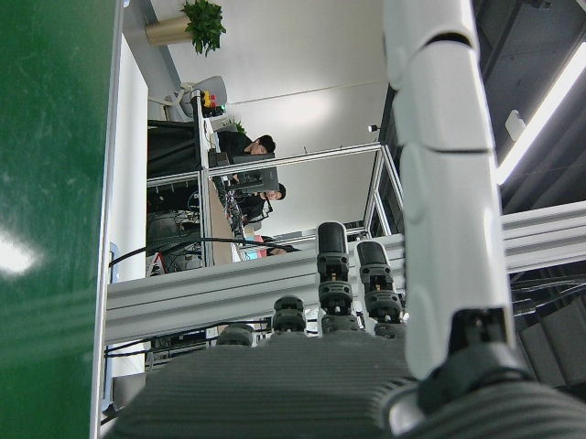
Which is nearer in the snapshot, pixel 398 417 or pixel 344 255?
pixel 398 417

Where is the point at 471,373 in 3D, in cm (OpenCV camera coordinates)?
(2.7, 2.3, 6.6)

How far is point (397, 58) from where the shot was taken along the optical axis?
87mm

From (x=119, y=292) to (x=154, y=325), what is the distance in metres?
0.056

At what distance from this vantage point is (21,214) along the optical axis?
23.6 cm

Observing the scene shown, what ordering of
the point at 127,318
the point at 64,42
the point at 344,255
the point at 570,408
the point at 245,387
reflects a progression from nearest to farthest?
1. the point at 570,408
2. the point at 245,387
3. the point at 344,255
4. the point at 64,42
5. the point at 127,318

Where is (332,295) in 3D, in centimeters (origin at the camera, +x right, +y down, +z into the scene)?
(1.8, 3.5, 20.1)

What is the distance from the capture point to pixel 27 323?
22.5 cm

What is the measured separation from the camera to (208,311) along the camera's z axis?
18.06 inches

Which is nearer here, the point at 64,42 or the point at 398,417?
the point at 398,417

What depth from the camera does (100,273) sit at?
32.7cm

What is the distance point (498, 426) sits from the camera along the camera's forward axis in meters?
0.062

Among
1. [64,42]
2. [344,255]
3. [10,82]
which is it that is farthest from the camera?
[64,42]

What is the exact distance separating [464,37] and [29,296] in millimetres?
244

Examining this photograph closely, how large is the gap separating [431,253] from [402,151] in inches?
0.88

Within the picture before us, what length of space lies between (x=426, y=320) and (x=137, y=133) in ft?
4.724

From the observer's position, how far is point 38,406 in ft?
0.730

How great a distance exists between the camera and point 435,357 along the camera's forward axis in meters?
0.071

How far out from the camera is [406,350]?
8.0cm

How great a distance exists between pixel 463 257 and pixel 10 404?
8.85 inches

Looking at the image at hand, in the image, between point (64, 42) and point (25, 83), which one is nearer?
point (25, 83)

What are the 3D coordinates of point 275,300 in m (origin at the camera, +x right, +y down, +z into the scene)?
(-0.021, 0.085, 0.464)

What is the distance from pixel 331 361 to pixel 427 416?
0.082 ft
